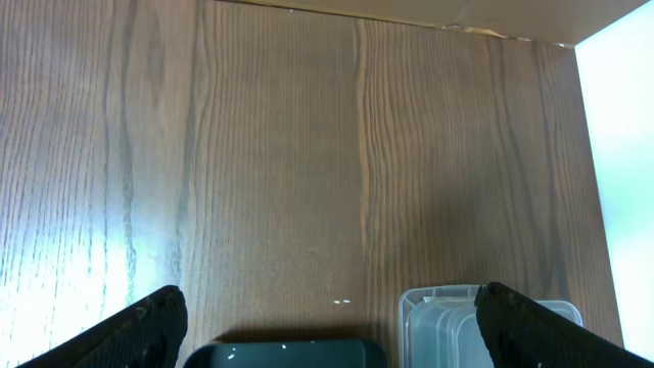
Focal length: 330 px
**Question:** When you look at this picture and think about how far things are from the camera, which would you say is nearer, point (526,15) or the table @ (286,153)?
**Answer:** Should be the table @ (286,153).

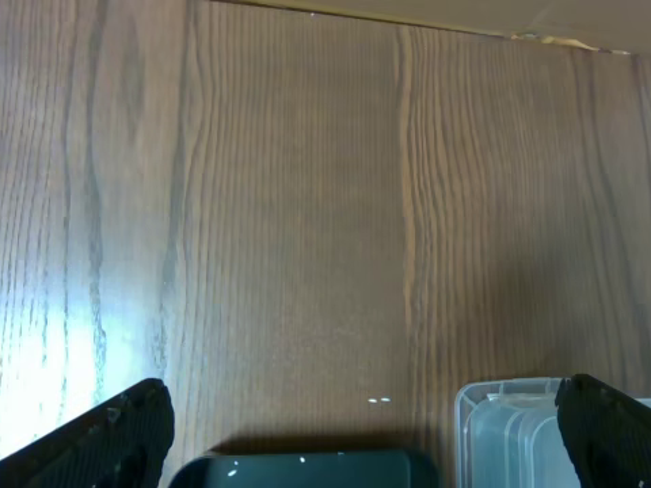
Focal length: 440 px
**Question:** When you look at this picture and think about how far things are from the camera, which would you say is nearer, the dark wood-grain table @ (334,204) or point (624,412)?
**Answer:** Should be point (624,412).

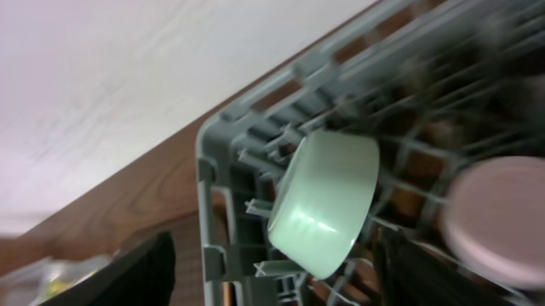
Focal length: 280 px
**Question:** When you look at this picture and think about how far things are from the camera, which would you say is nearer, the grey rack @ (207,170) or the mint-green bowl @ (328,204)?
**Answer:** Should be the mint-green bowl.

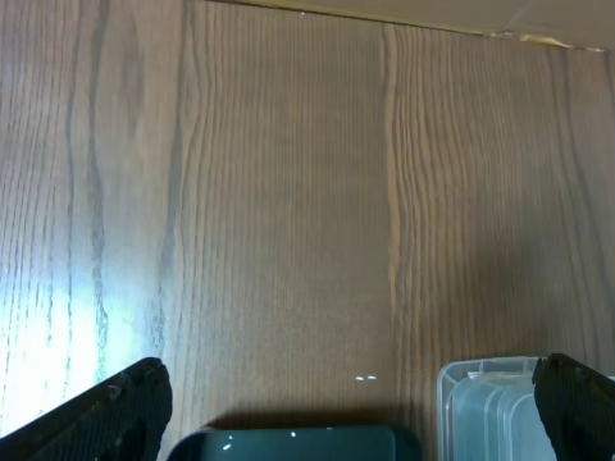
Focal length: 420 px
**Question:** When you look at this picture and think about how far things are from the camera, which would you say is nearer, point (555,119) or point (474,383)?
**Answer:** Should be point (474,383).

